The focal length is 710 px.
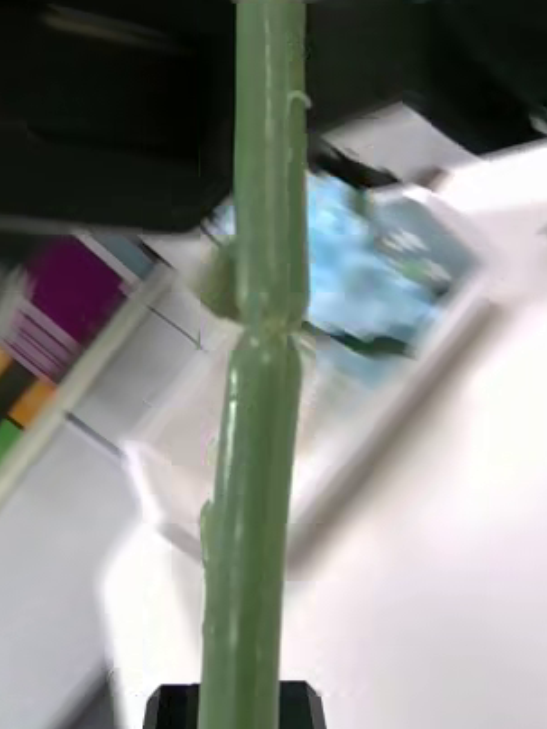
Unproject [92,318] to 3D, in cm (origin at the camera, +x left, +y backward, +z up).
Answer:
(53.9, -208.8, 13.8)

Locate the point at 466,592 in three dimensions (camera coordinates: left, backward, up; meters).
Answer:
(-0.115, -0.436, -0.137)

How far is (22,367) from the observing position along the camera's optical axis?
193.8 centimetres

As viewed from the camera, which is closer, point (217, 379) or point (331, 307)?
point (331, 307)

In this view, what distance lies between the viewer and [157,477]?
0.71 m

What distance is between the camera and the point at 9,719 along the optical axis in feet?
8.06

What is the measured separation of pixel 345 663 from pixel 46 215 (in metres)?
0.41

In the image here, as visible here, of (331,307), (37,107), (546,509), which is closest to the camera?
(37,107)

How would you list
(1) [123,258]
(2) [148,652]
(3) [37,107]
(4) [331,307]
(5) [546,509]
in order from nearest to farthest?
(3) [37,107] → (5) [546,509] → (4) [331,307] → (2) [148,652] → (1) [123,258]

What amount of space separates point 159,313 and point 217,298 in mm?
1721

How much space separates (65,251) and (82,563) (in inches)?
43.34

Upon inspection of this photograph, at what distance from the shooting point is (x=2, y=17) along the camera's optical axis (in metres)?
0.14

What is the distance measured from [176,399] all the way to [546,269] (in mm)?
411

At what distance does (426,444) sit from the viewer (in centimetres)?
57.3

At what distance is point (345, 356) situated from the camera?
65.8 cm

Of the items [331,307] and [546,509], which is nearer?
[546,509]

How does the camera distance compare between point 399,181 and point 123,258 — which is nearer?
point 399,181

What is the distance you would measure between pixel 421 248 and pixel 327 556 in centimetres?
29.5

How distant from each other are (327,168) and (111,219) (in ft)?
3.16

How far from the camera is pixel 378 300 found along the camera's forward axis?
58.5cm

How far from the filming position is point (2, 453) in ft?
6.10

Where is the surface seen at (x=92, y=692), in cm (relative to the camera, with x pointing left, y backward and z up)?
(64.5, -250.3, -117.2)

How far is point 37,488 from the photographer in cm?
234.5
